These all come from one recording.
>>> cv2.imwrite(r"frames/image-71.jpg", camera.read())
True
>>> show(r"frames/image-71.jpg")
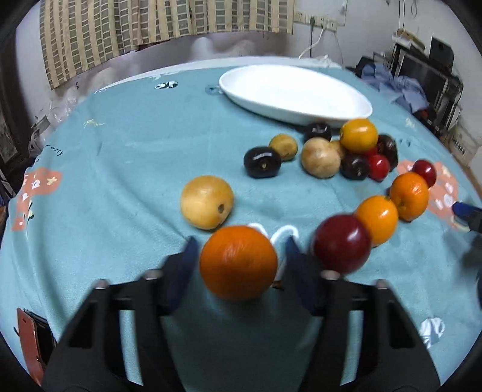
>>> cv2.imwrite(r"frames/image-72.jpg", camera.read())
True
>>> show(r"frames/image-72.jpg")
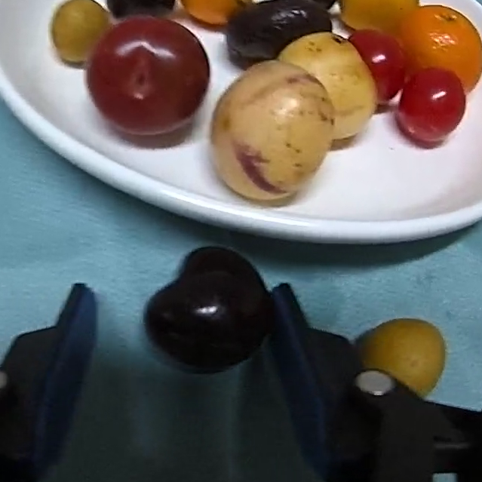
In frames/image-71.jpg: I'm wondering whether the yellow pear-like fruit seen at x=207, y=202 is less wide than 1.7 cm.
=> no
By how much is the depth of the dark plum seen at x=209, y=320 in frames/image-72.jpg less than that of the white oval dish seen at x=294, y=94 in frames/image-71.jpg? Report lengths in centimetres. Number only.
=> 19.3
